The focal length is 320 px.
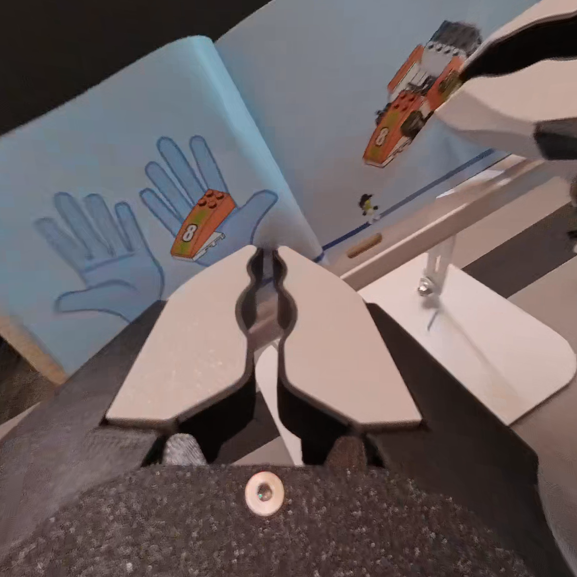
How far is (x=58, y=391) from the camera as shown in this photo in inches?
2.59

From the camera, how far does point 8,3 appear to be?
0.100 metres

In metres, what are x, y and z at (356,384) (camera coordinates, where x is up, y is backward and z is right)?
(-0.021, -0.073, 0.015)

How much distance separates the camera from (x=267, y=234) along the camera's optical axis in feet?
0.445

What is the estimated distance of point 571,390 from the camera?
242 millimetres

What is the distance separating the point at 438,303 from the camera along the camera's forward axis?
309 mm

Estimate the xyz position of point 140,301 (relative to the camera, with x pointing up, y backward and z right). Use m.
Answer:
(-0.005, -0.137, -0.065)

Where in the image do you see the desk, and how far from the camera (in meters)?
(549, 449), 0.227 meters

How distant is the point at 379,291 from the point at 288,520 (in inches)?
12.01

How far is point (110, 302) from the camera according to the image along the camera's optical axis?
0.137 m

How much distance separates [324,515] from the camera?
4.9 centimetres

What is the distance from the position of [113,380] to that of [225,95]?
107 millimetres

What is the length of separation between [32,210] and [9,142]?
2.6 cm

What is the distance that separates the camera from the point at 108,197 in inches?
4.83

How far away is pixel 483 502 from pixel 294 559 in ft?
0.108
